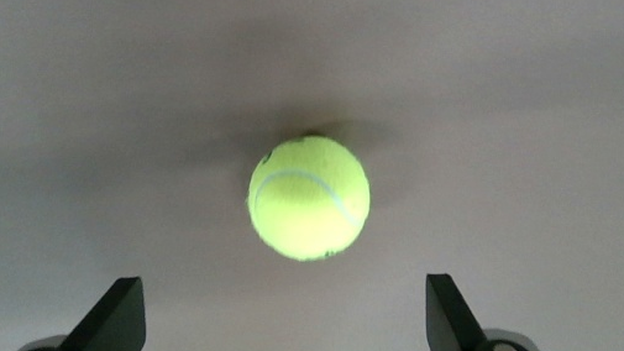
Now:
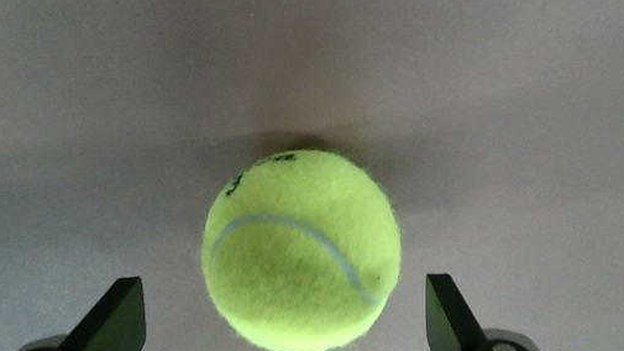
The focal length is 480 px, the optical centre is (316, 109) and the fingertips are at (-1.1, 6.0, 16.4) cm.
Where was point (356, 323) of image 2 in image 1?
[344, 236]
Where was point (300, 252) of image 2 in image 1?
[308, 189]
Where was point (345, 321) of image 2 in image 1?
[336, 233]
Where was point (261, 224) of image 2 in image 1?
[284, 176]
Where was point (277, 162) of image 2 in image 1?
[292, 143]
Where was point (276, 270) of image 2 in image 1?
[294, 199]
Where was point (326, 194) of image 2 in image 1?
[322, 158]
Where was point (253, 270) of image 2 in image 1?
[281, 200]
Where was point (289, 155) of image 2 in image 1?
[299, 139]
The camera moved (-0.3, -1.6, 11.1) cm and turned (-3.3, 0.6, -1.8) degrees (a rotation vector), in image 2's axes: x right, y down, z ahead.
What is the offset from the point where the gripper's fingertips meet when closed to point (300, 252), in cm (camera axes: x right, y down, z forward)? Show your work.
Same point in image 1: (308, 189)
Lens distortion: small
Corrected for the turn = (308, 189) rotated by (3.3, -0.6, 1.8) degrees = (301, 160)
Parallax in y = 160 - 252 = -92 px
Pixels from centre = 160 - 109 = 51 px
Depth = (focal length · move down - pixels from centre · move ahead) / parallax = (480 · (-1.6) - 51 · 11.1) / (-92) = (-768 - 566.1) / (-92) = -1334.1 / (-92) = 14.5 cm
Right of the camera = (x - centre x) · depth / focal length = (300 - 316) · 14.5 / 480 = -0.5 cm
Down from the camera = (y - centre y) · depth / focal length = (252 - 109) · 14.5 / 480 = 4.3 cm
Offset = (right, down, depth) - fingertips = (-0.5, 4.3, 14.5) - (-1.1, 6.0, 16.4) = (0.6, -1.7, -1.9) cm
Is that point where the fingertips would close? no
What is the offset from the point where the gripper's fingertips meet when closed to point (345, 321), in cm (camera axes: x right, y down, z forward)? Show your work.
Same point in image 1: (336, 233)
Lens distortion: small
Corrected for the turn = (336, 233) rotated by (3.3, -0.6, 1.8) degrees = (327, 204)
Parallax in y = 204 - 321 = -117 px
Pixels from centre = 204 - 109 = 95 px
Depth = (focal length · move down - pixels from centre · move ahead) / parallax = (480 · (-1.6) - 95 · 11.1) / (-117) = (-768 - 1054.5) / (-117) = -1822.5 / (-117) = 15.6 cm
Right of the camera = (x - centre x) · depth / focal length = (345 - 316) · 15.6 / 480 = 0.9 cm
Down from the camera = (y - centre y) · depth / focal length = (321 - 109) · 15.6 / 480 = 6.9 cm
Offset = (right, down, depth) - fingertips = (0.9, 6.9, 15.6) - (-1.1, 6.0, 16.4) = (2.0, 0.9, -0.8) cm
Is that point where the fingertips would close? yes
